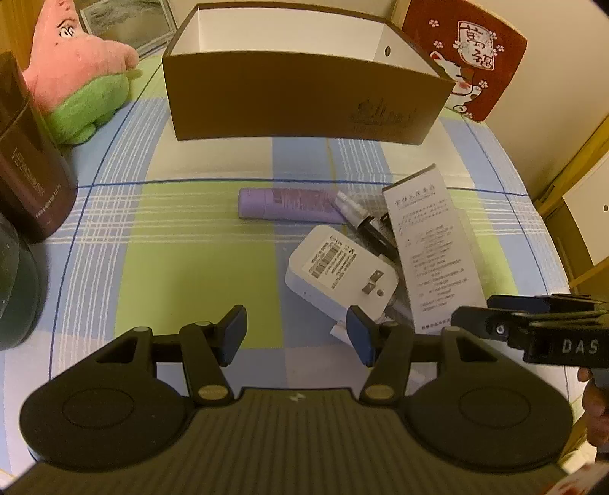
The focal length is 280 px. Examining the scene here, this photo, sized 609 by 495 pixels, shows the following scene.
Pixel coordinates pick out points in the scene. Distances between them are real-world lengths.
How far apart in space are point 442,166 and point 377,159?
107mm

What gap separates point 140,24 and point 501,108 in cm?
109.7

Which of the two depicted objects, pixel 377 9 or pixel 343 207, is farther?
pixel 377 9

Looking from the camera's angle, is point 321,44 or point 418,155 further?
point 321,44

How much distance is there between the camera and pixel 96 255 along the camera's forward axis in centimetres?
23.0

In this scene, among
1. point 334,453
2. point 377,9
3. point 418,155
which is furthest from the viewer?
point 377,9

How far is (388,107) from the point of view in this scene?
0.310 meters

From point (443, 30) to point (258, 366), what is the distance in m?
0.551

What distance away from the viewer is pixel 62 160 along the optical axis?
0.225 metres

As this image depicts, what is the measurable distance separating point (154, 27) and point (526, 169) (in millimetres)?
1565

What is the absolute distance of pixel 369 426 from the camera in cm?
4.9

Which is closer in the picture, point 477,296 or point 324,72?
point 477,296

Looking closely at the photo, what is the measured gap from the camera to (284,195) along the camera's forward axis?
0.878ft

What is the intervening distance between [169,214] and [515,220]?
46.9 centimetres

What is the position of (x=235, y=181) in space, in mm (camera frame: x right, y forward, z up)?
(-66, 297, 66)

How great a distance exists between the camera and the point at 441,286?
19.4 cm

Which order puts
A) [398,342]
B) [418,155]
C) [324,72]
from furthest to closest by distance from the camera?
[418,155] → [324,72] → [398,342]

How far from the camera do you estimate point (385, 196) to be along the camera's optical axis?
0.845 feet

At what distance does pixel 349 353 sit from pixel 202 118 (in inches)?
11.42

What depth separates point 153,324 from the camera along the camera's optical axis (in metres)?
0.211

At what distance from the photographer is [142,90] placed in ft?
1.194

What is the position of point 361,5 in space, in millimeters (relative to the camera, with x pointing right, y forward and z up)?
(148, 470, 542)

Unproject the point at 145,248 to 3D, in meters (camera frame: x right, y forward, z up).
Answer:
(-0.145, 0.244, -0.006)
